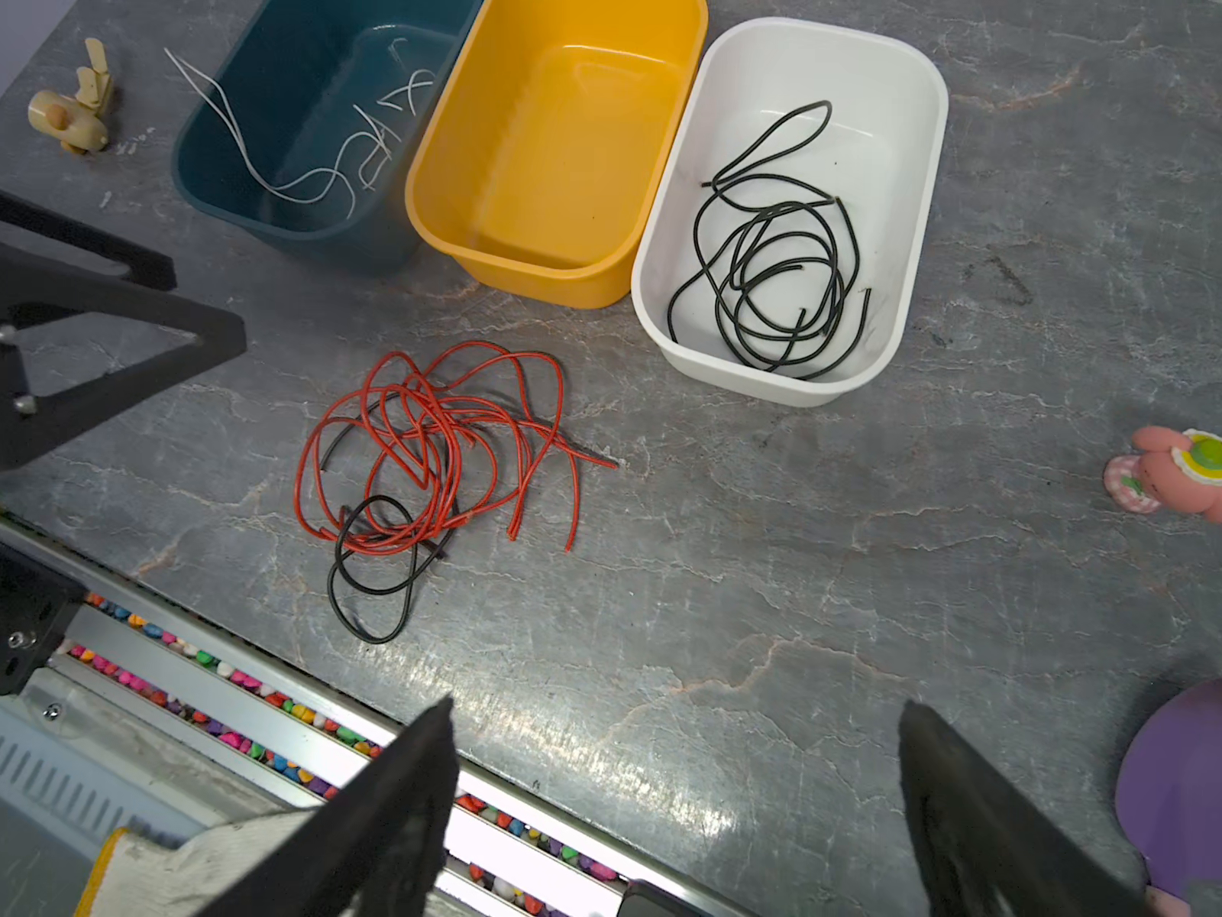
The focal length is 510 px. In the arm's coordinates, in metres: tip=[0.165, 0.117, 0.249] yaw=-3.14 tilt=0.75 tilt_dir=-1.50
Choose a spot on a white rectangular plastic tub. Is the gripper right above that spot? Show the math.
White rectangular plastic tub: pixel (777, 65)
Spot straight below the gripper: (693, 637)
Offset right in the picture ≈ 0.068 m
Offset up in the picture ≈ 0.371 m
Picture right, in the arm's axes = (cos(yaw), sin(yaw)) = (cos(-3.14), sin(-3.14)) = (-1.000, -0.002)
Picture up, in the arm's axes = (-sin(yaw), cos(yaw)) = (0.002, -1.000)
Move = offset right · picture right + offset up · picture up = 0.068 · (-1.000, -0.002) + 0.371 · (0.002, -1.000) = (-0.067, -0.371) m
Goal = tip + move = (0.165, 0.117) + (-0.067, -0.371) = (0.098, -0.254) m
Length of the move = √((-0.067)² + (-0.371)²) = 0.377 m
Lined up (within 0.02 m)? 0.377 ≥ 0.02, so no
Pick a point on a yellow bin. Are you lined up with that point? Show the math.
Yellow bin: pixel (547, 141)
Spot straight below the gripper: (693, 637)
Offset right in the picture ≈ -0.111 m
Offset up in the picture ≈ 0.355 m
Picture right, in the arm's axes = (cos(yaw), sin(yaw)) = (cos(-3.14), sin(-3.14)) = (-1.000, -0.002)
Picture up, in the arm's axes = (-sin(yaw), cos(yaw)) = (0.002, -1.000)
Move = offset right · picture right + offset up · picture up = -0.111 · (-1.000, -0.002) + 0.355 · (0.002, -1.000) = (0.112, -0.355) m
Goal = tip + move = (0.165, 0.117) + (0.112, -0.355) = (0.277, -0.238) m
Length of the move = √(0.112² + (-0.355)²) = 0.372 m
Lined up (within 0.02 m)? 0.372 ≥ 0.02, so no
